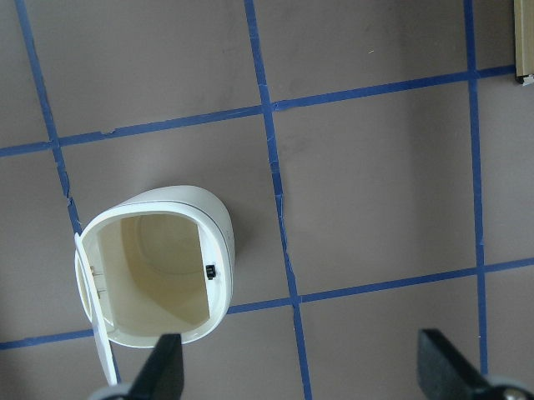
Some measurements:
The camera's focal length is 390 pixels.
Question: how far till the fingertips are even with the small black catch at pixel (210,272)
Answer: 16.4 cm from the fingertips.

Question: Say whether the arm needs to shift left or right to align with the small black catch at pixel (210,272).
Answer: The small black catch at pixel (210,272)? left.

